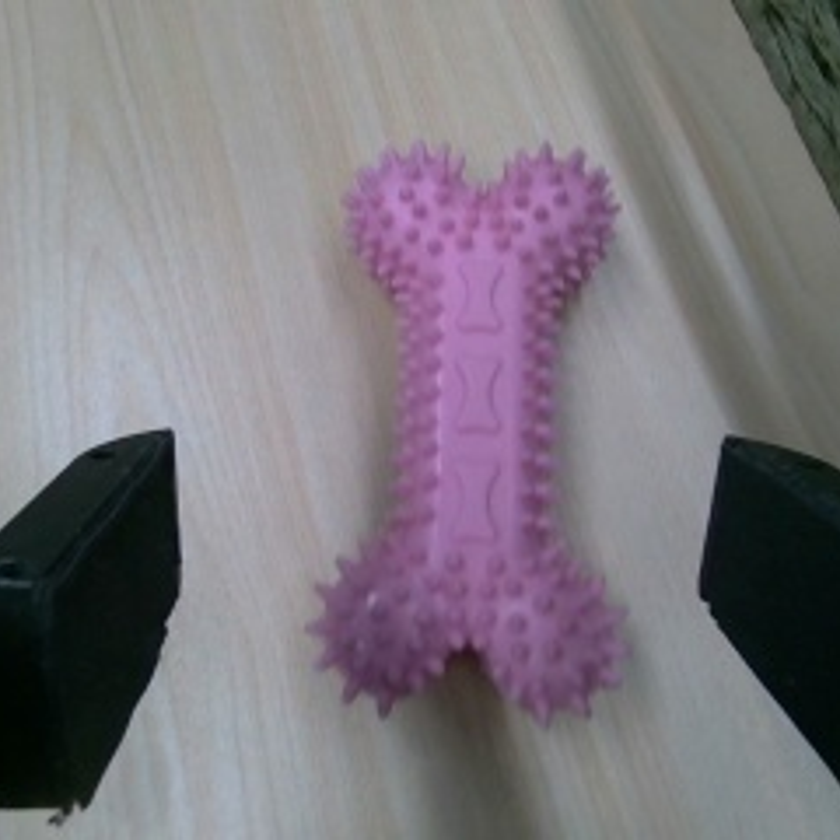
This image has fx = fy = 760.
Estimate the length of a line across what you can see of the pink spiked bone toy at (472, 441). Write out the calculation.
Actual span ≈ 9.4 cm
Endpoints: (467, 647), (479, 188)
Span in the image = √((479 - 467)² + (647 - 188)²) = 459 px
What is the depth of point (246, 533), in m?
0.172
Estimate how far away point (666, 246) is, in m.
0.182
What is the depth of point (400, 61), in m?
0.203
